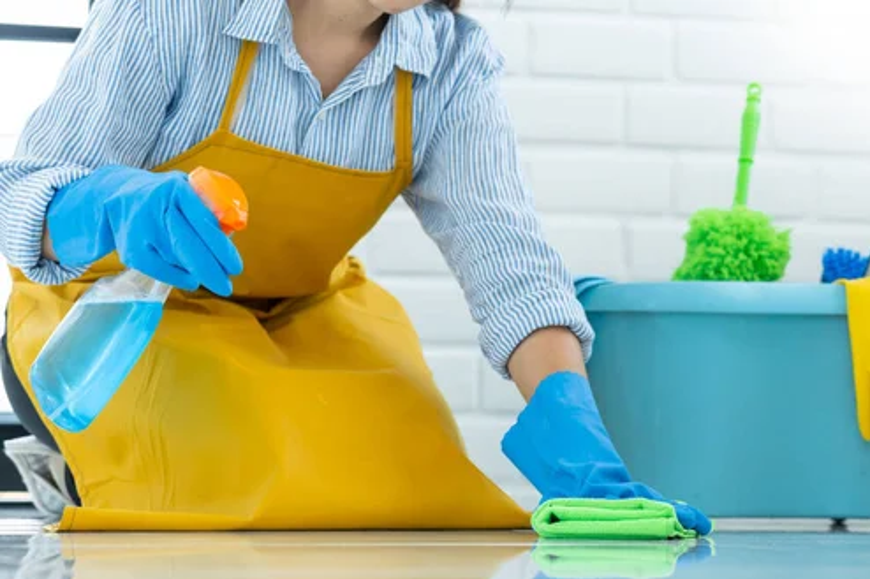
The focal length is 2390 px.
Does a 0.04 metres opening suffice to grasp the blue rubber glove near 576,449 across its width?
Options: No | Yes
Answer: No
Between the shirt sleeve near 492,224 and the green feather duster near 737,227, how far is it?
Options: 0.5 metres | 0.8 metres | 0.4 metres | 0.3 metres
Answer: 0.4 metres
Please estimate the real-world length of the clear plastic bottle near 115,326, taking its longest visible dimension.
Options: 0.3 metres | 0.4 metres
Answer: 0.3 metres
